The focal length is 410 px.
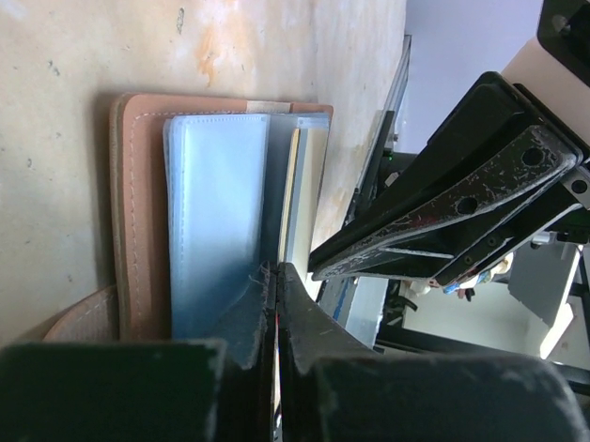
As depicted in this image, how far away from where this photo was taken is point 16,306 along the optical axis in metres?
0.068

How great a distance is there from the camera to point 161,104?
8.7 centimetres

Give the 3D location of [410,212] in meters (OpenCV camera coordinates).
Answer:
(0.055, -0.004, 0.197)

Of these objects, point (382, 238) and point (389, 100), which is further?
point (389, 100)

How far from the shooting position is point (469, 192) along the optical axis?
0.620 feet

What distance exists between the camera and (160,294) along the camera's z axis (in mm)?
97

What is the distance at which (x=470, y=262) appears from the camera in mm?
222

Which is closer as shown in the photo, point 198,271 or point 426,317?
point 198,271

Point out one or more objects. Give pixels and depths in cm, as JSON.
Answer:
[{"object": "blue-grey sleeve", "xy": [216, 211], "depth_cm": 10.9}]

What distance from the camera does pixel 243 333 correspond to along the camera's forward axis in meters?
0.082

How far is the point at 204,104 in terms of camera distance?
105mm

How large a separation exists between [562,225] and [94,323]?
31.9 cm

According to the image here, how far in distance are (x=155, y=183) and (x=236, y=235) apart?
40 millimetres

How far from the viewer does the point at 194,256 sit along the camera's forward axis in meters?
0.102

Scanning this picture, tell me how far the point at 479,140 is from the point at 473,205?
0.030m

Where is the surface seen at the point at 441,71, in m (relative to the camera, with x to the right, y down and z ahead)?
(0.245, -0.251, 0.689)

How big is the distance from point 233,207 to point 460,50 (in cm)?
66.1

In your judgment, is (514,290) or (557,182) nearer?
(557,182)
